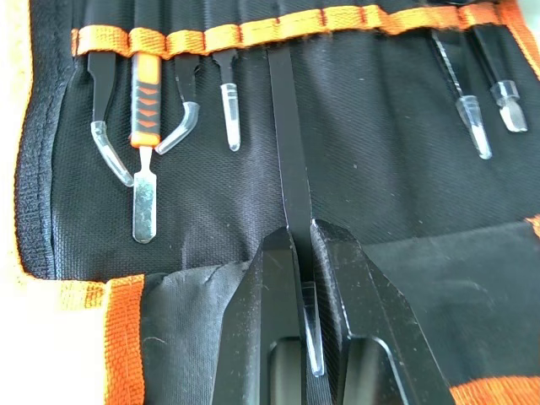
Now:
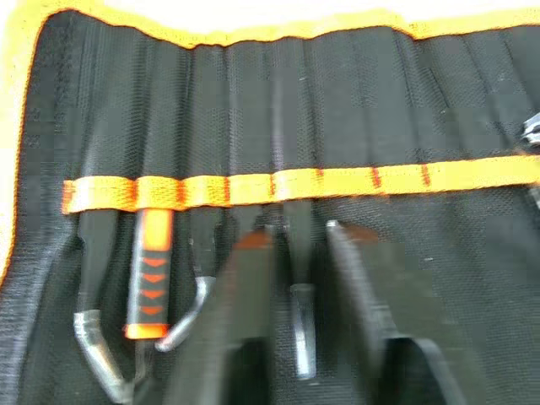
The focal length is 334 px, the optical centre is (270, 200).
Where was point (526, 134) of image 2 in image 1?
out of view
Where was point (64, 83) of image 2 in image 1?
out of view
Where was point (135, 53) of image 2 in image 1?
out of view
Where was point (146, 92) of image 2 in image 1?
out of view
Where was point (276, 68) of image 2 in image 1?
out of view
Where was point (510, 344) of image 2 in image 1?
[403, 130]
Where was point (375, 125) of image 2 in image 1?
out of view
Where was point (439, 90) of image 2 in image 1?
out of view
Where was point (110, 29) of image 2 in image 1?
out of view
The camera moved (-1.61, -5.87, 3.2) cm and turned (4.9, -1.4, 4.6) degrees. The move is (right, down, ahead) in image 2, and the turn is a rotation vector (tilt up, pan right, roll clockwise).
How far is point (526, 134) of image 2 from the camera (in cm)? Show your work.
Match in image 1: out of view, so can't triangulate
Estimated depth ≈ 10.8 cm
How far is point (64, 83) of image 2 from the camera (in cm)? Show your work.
Match in image 1: out of view, so can't triangulate
Estimated depth ≈ 11.1 cm
